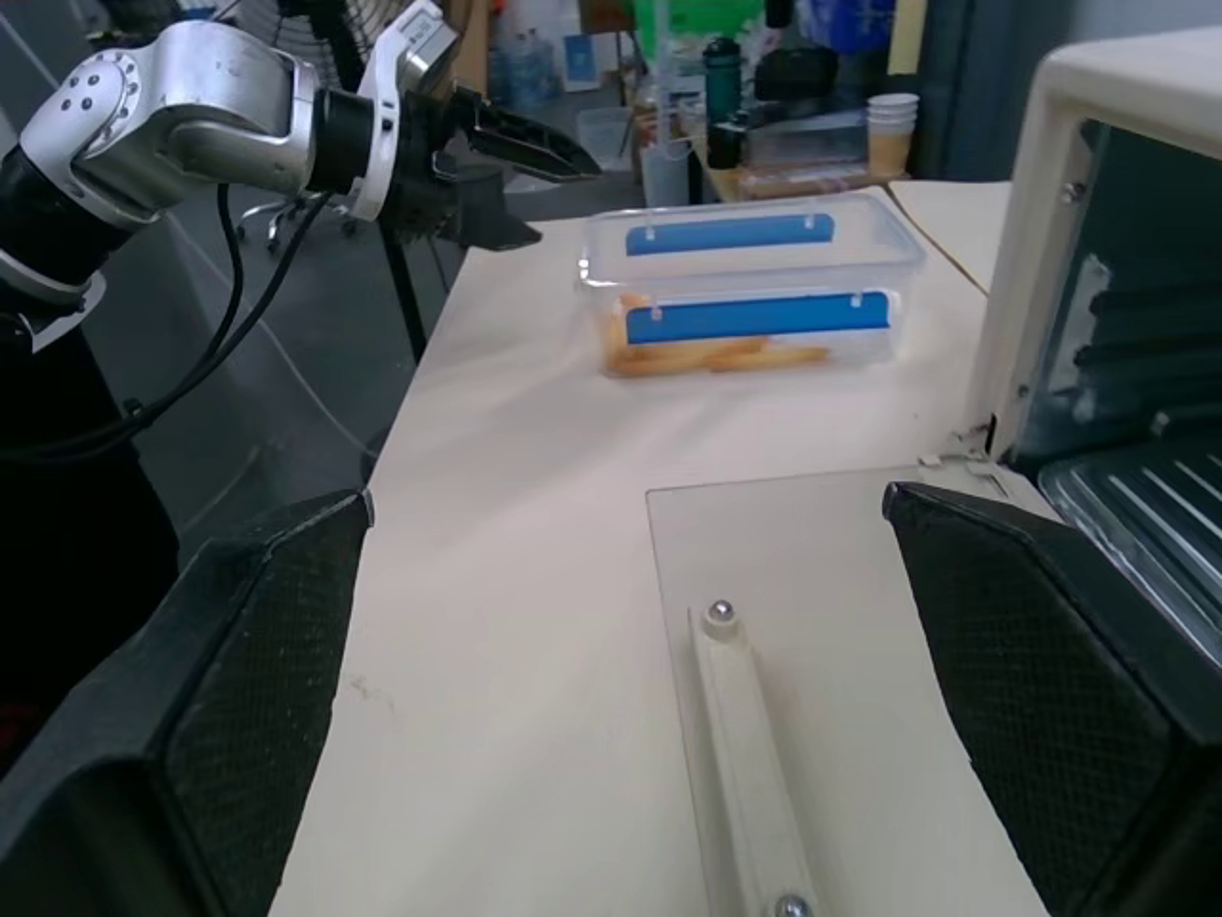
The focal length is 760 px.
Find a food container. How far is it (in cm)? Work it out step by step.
Position in the image: (770, 285)
Edges: (583, 297), (911, 274)
Apparent size = sqrt((911 - 583)^2 + (297 - 274)^2) = 329 px
Physical size: about 18.3 cm
Depth = focal length * physical size / apparent size = 760 * 18.3 / 329 = 42.3 cm
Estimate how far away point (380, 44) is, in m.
0.363
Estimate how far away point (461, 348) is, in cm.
51.3
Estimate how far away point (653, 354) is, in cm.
44.6
